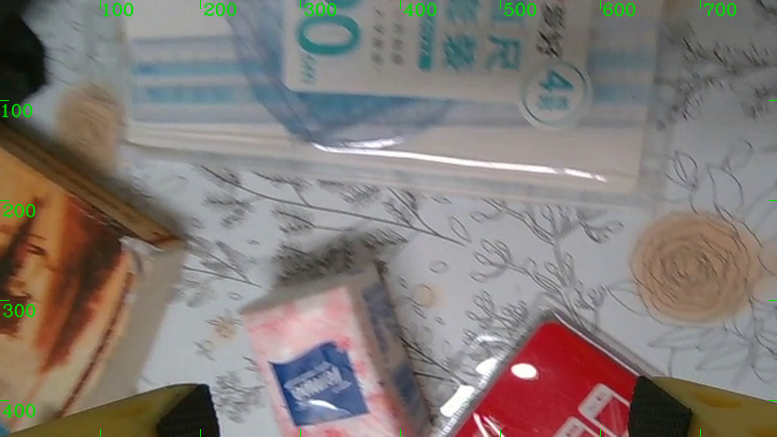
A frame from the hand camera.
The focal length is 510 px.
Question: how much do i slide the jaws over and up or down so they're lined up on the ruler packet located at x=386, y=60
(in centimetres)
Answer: 1.1 centimetres to the left; 4.4 centimetres up

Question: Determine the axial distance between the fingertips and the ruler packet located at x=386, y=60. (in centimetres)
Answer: About 12.3 centimetres

